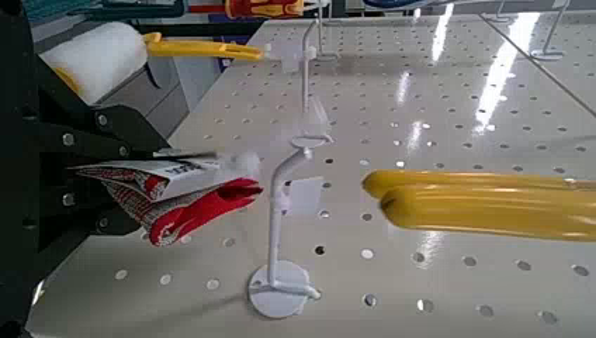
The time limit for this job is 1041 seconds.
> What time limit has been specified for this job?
1041 seconds
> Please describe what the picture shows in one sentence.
A black gripper is beside a red and white packaged item near a white hook on a perforated display panel, with yellow-handled items and a white paint roller nearby.
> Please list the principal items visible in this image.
White pegboard, white hooks, paint roller, yellow handles, red and white packaged item, black gripper
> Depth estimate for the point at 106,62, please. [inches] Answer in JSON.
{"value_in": 9.0}
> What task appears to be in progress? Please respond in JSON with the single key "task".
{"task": "handling a red and white packaged item near a hook on a pegboard display"}
